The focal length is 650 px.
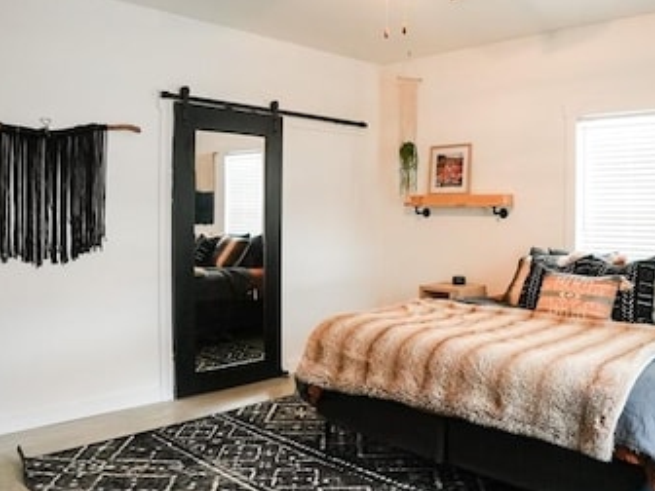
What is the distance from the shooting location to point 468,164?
5.32m

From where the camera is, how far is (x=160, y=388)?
4.76m

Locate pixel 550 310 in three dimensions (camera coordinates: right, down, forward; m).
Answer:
(1.33, 0.39, 3.74)

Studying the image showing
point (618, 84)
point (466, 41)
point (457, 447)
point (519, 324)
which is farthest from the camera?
point (466, 41)

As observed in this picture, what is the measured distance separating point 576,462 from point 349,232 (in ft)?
11.8

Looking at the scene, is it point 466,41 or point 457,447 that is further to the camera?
point 466,41

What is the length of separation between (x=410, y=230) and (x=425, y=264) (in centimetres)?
34

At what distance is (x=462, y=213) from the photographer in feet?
17.7

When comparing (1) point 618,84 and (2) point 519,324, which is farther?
(1) point 618,84

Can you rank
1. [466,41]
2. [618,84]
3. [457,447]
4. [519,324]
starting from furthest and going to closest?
[466,41] > [618,84] > [519,324] > [457,447]

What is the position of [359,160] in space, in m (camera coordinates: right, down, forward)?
(0.31, -0.77, 5.89)

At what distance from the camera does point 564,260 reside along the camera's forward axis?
4.15 metres

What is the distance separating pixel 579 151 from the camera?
463 centimetres

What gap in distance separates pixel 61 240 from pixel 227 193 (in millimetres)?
1182

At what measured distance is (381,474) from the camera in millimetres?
3265

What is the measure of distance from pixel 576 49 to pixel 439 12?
1096 mm

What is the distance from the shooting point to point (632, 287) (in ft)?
11.8

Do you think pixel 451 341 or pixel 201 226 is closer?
pixel 451 341

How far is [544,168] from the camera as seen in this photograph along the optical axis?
482 centimetres

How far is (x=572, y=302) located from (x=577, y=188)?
1311 mm

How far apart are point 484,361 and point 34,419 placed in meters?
2.87

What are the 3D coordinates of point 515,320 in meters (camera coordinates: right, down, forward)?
(1.06, 0.42, 3.56)

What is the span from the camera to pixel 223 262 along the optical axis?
5.04 m
